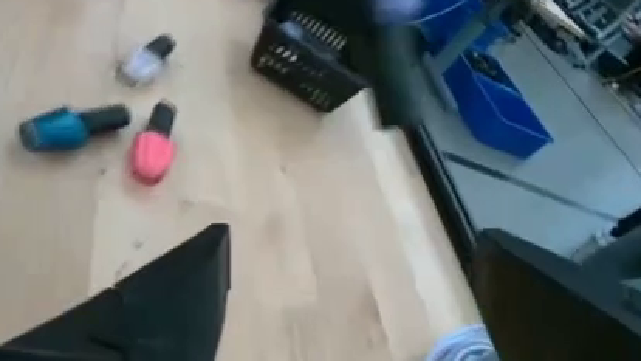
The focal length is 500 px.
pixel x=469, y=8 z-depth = 3.074 meters
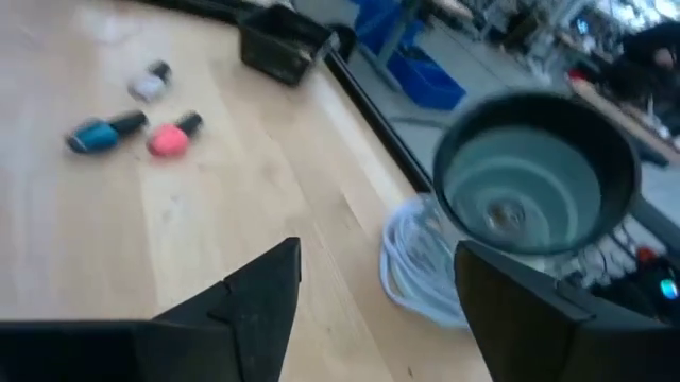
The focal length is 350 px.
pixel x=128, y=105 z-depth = 0.319 meters
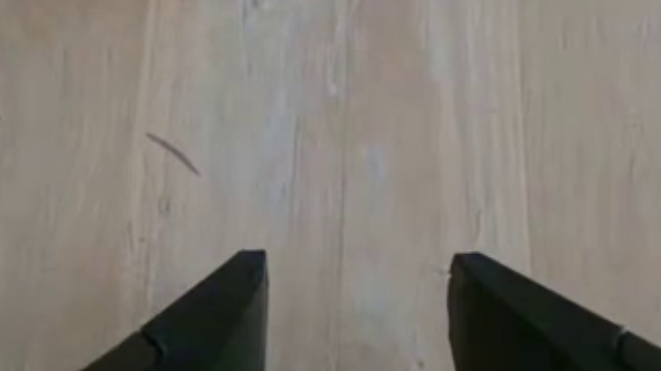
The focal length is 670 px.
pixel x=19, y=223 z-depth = 0.125 meters
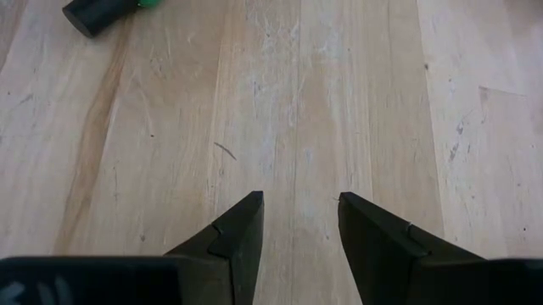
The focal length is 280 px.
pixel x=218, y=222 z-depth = 0.076 meters
